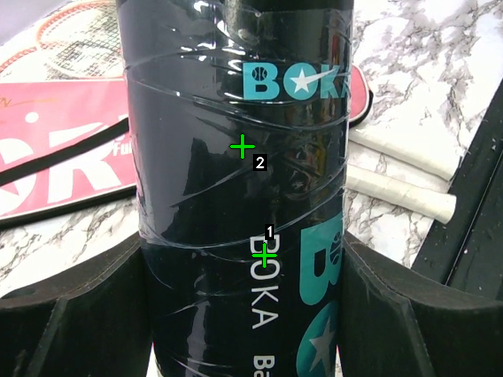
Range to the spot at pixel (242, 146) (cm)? The depth is 7.9 cm.
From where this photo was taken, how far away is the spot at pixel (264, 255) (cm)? I'd say 8.7 cm.
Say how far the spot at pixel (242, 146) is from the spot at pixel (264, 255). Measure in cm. 2.8 cm or so.
